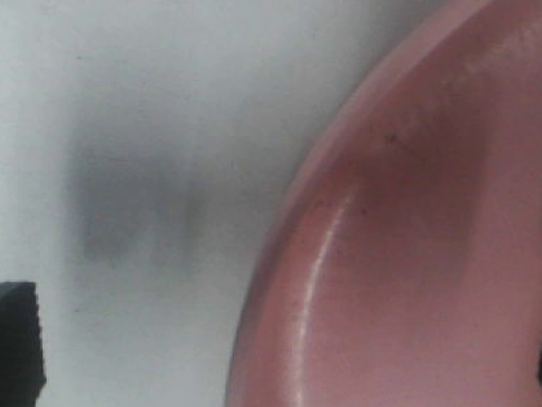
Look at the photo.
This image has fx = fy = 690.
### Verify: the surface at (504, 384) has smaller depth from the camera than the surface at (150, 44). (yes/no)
no

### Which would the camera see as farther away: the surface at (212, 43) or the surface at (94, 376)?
the surface at (94, 376)

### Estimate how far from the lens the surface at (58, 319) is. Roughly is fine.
16 cm

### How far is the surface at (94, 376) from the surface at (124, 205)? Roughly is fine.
4 cm

